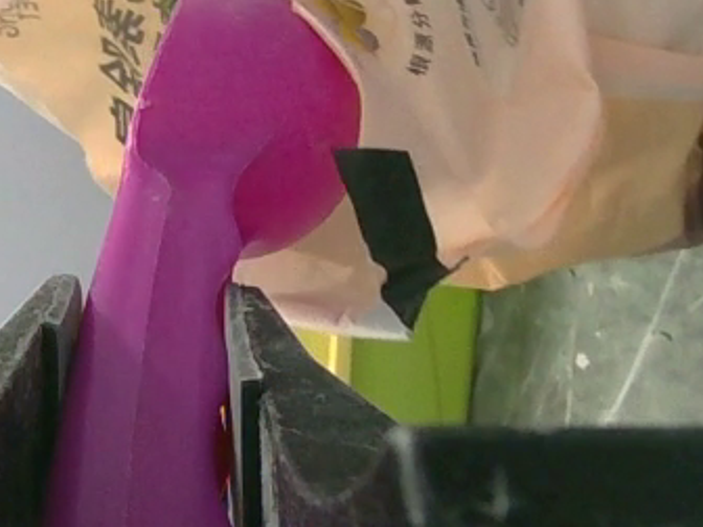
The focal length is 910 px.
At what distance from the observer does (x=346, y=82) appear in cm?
19.2

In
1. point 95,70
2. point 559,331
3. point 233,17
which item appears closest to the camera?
point 233,17

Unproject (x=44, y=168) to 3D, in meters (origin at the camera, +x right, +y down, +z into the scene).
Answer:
(-0.309, -0.095, 0.878)

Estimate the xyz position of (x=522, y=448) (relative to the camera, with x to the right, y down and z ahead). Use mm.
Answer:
(6, 7, 37)

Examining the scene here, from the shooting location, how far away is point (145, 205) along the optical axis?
0.485ft

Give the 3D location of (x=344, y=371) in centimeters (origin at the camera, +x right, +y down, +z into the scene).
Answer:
(-0.5, 4.6, 40.3)

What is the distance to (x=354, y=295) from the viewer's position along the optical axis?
0.675 feet

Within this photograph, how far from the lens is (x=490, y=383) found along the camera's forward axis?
0.447 meters

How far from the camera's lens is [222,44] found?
179 mm

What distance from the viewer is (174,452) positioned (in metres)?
0.112

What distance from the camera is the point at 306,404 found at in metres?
0.093

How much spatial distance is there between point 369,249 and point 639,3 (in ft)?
0.312

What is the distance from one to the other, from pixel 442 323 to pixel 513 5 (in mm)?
227

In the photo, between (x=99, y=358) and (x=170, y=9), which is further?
(x=170, y=9)

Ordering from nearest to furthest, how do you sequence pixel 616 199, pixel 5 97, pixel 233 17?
pixel 233 17, pixel 616 199, pixel 5 97

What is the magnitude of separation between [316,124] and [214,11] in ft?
0.105

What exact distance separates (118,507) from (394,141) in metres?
0.123

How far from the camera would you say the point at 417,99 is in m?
0.214

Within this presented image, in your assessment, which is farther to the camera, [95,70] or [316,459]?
[95,70]

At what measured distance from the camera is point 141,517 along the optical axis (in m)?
0.104

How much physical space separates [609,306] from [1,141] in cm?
67.6

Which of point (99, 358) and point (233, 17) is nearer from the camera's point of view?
point (99, 358)
